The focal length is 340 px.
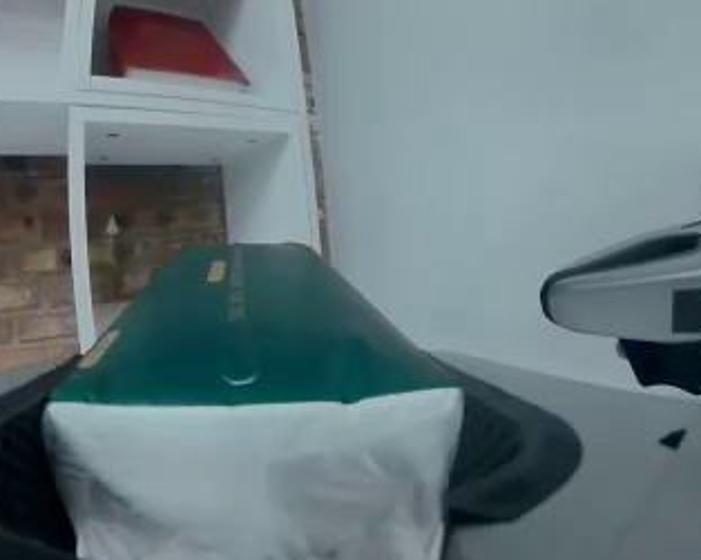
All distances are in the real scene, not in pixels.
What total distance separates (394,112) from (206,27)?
1.445 feet

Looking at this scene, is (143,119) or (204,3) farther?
(204,3)

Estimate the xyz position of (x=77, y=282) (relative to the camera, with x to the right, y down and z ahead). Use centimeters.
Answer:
(-24.5, 1.5, 24.7)

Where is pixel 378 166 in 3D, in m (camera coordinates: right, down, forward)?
(0.072, -0.259, 0.764)

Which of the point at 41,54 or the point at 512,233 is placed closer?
the point at 41,54

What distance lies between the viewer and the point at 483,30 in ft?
1.776

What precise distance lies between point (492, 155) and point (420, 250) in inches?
9.60

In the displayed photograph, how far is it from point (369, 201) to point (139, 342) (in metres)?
0.764

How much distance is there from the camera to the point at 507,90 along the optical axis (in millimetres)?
556

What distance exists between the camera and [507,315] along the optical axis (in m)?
0.660

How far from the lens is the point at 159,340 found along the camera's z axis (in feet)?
0.239

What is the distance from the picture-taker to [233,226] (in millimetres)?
563

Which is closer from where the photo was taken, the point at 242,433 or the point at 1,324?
the point at 242,433

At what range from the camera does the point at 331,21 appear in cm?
73.1

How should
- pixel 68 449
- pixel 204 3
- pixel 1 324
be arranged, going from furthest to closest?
pixel 204 3
pixel 1 324
pixel 68 449

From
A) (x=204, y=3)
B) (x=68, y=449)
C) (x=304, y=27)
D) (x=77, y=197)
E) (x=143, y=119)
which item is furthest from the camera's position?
(x=304, y=27)

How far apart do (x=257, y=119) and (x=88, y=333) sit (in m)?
0.309

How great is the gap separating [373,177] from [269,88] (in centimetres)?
39.3

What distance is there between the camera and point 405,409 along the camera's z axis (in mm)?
61

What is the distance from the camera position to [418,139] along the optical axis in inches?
27.07

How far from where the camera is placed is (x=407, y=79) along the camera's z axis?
66.4cm

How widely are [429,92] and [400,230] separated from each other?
304 millimetres

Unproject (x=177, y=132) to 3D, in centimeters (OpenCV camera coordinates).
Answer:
(-19.3, -16.5, 32.2)
